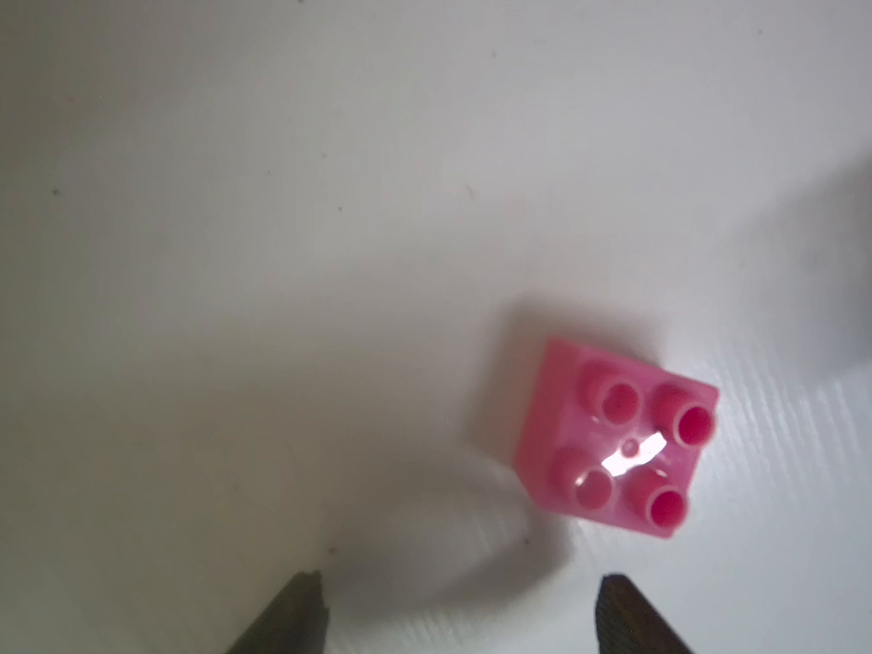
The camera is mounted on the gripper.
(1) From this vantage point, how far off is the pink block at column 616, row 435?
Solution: 8.6 centimetres
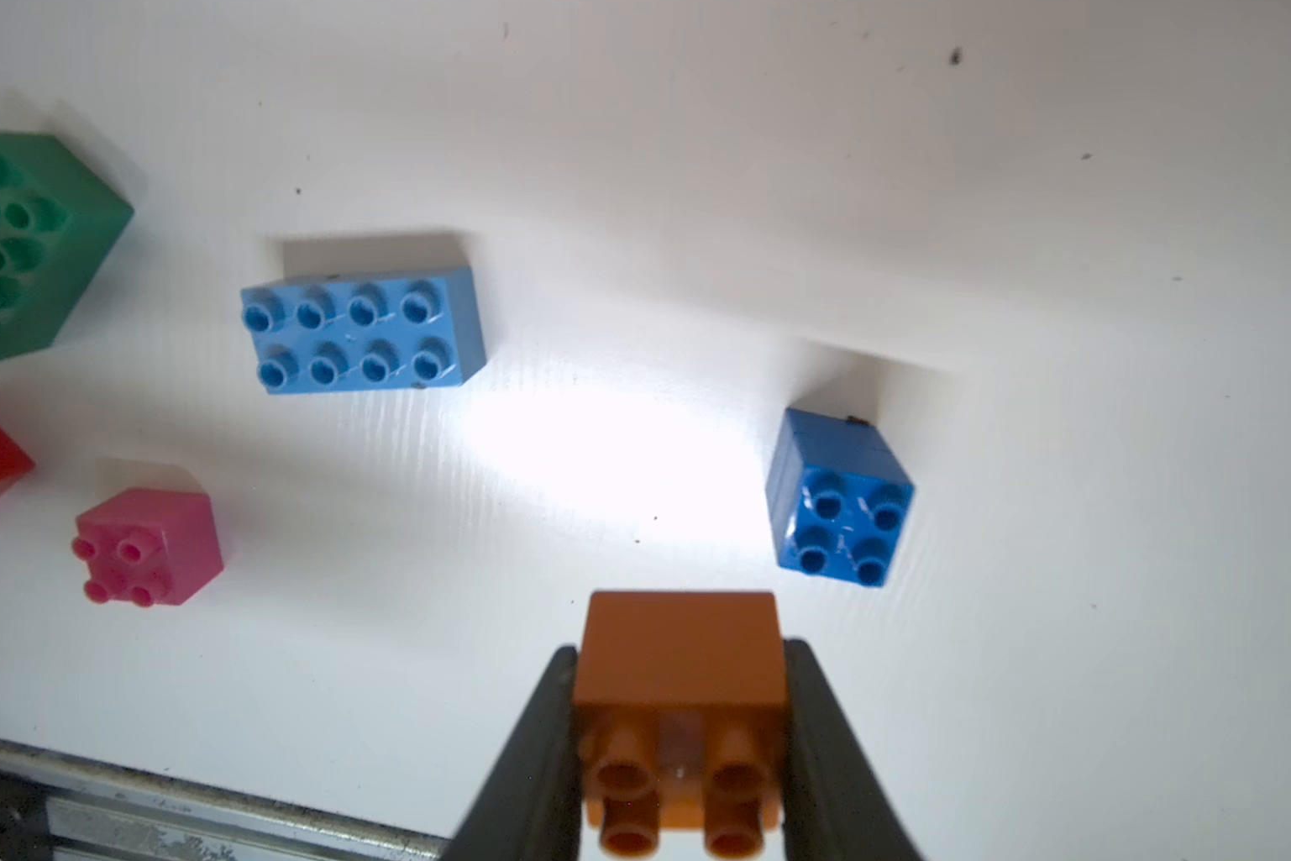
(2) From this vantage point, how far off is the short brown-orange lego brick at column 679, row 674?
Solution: 7.8 centimetres
